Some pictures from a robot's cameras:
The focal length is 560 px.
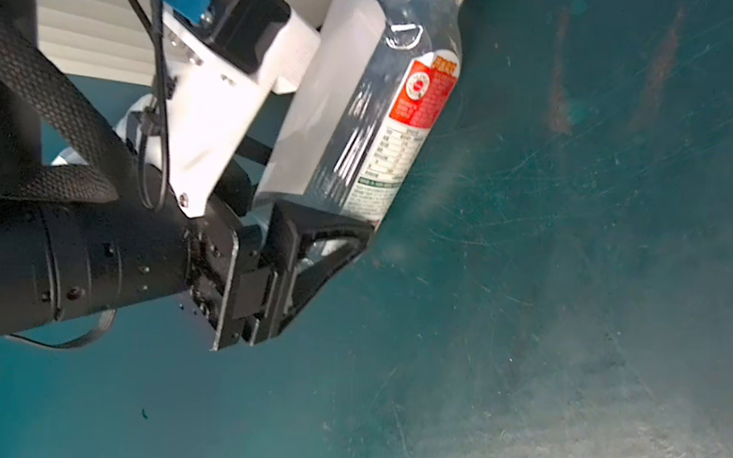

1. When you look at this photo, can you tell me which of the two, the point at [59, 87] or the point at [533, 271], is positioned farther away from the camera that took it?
point at [533, 271]
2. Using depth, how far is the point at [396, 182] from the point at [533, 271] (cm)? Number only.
8.3
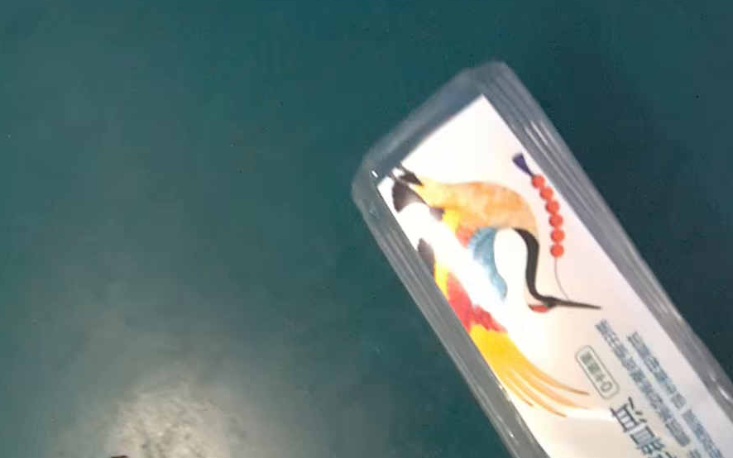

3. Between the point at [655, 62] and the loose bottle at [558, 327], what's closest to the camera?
loose bottle at [558, 327]
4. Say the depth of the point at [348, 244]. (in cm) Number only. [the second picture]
21.7
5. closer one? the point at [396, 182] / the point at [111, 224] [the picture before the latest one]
point at [111, 224]
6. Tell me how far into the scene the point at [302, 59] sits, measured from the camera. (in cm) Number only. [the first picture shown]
24.8
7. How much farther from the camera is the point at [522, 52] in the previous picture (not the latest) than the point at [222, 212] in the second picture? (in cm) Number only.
5.5
